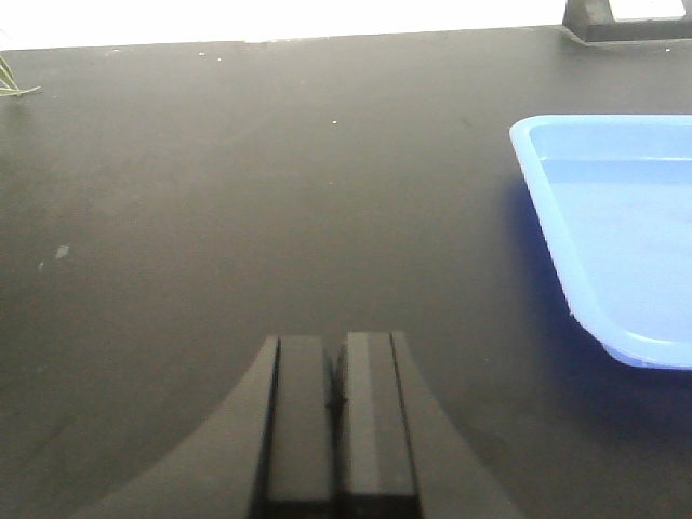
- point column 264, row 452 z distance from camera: 7.6 cm
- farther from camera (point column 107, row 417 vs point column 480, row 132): point column 480, row 132
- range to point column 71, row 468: 23.6 cm
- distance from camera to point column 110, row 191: 43.3 cm
